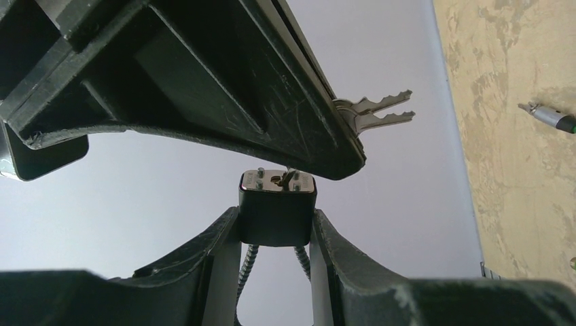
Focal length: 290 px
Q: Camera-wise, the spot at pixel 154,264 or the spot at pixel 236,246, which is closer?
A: The spot at pixel 154,264
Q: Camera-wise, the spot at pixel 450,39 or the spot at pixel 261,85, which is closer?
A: The spot at pixel 261,85
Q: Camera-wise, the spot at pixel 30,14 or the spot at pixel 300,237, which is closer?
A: The spot at pixel 30,14
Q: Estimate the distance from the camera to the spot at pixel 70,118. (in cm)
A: 10.2 cm
